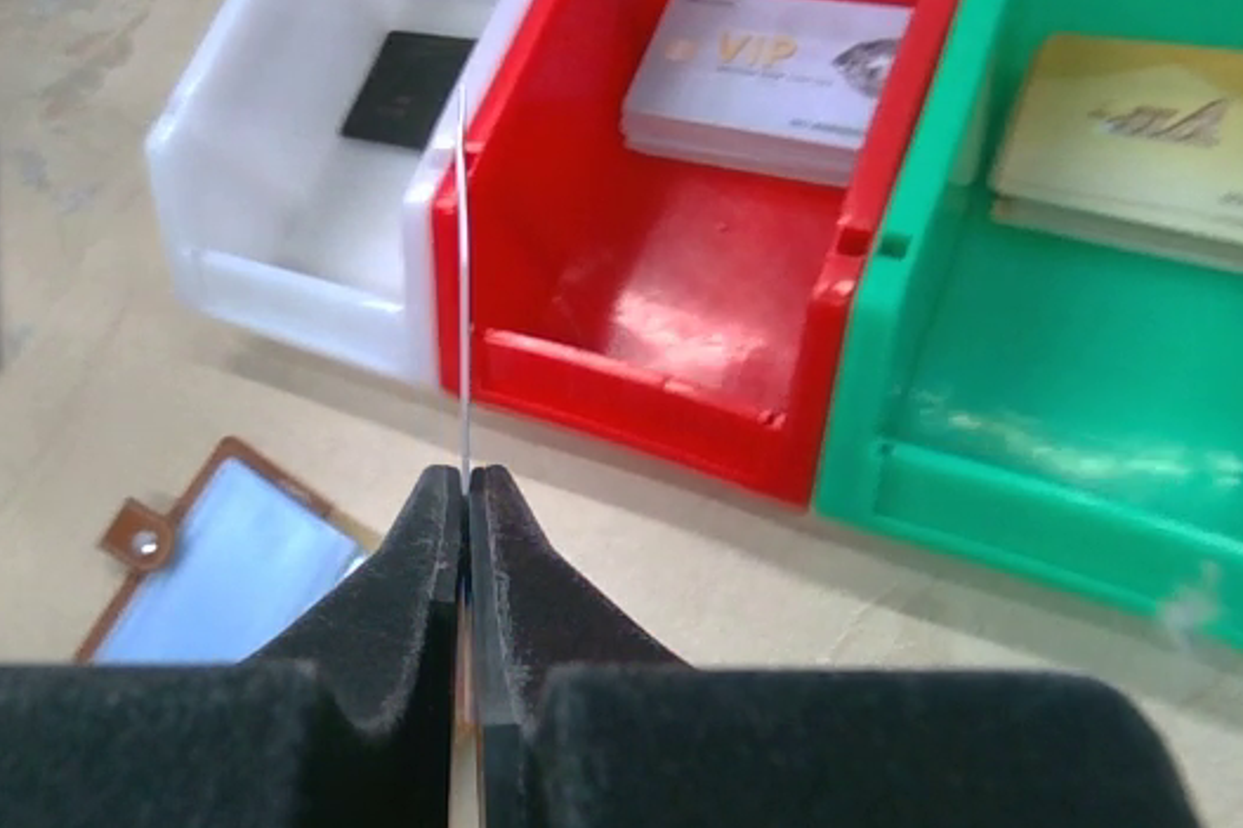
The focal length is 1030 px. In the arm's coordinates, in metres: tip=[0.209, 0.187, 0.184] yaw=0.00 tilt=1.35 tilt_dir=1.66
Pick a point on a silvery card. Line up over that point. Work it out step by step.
Silvery card: at (767, 53)
Spot straight below the gripper: (694, 674)
Gap right in the image ≈ 0.048 m
Gap up in the image ≈ 0.194 m
Image right, in the arm's axes = (cos(yaw), sin(yaw)) = (cos(0.00), sin(0.00)) = (1.000, 0.000)
Image up, in the arm's axes = (-sin(yaw), cos(yaw)) = (0.000, 1.000)
Move = gap right × image right + gap up × image up = 0.048 × (1.000, 0.000) + 0.194 × (0.000, 1.000) = (0.048, 0.194) m
Goal = tip + move = (0.209, 0.187) + (0.048, 0.194) = (0.257, 0.381) m
Distance to move = √(0.048² + 0.194²) = 0.200 m
Lined up already (within 0.02 m)? 0.200 ≥ 0.02, so no
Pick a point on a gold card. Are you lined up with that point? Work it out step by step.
Gold card: at (1204, 128)
Spot straight below the gripper: (694, 674)
Gap right in the image ≈ 0.160 m
Gap up in the image ≈ 0.136 m
Image right, in the arm's axes = (cos(yaw), sin(yaw)) = (cos(0.00), sin(0.00)) = (1.000, 0.000)
Image up, in the arm's axes = (-sin(yaw), cos(yaw)) = (0.000, 1.000)
Move = gap right × image right + gap up × image up = 0.160 × (1.000, 0.000) + 0.136 × (0.000, 1.000) = (0.160, 0.136) m
Goal = tip + move = (0.209, 0.187) + (0.160, 0.136) = (0.369, 0.323) m
Distance to move = √(0.160² + 0.136²) = 0.210 m
Lined up (within 0.02 m)? 0.210 ≥ 0.02, so no
